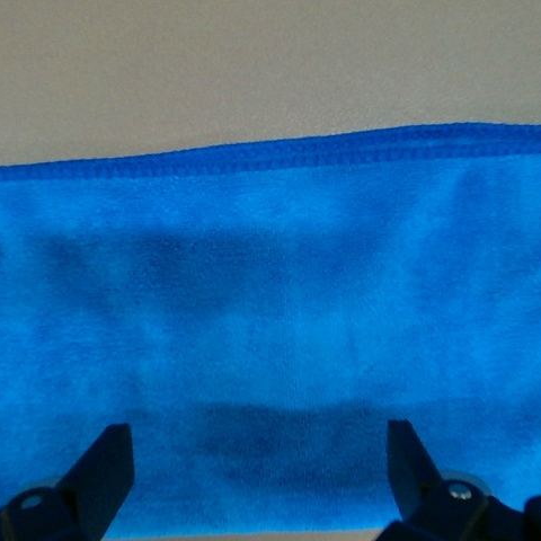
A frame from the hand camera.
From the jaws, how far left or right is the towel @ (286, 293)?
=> Right: 1cm.
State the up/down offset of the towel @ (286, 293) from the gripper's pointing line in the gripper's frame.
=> Up: 5cm.
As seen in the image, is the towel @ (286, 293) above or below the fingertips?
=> Above.
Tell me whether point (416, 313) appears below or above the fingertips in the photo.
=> Above.
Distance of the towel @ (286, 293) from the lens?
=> Approximately 16cm.
